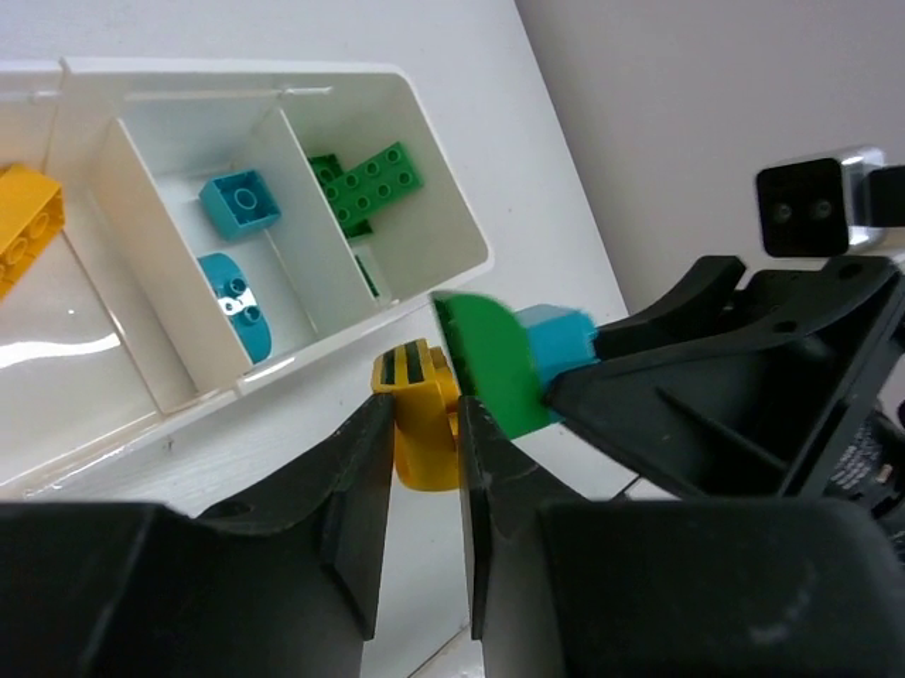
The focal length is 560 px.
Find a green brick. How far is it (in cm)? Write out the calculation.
Position in the image: (388, 177)
Endpoints: (359, 164), (384, 206)
Size in pixels = √((384 - 359)² + (206 - 164)²) = 49 px
Physical size ≈ 3.2 cm
Depth = focal length · physical size / size in pixels = 560 · 3.2 / 49 = 36.6 cm
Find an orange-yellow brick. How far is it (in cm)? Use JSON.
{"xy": [33, 218], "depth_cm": 23.4}
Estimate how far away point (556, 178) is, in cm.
65.9
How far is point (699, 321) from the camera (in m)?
0.225
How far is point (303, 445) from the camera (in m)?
0.333
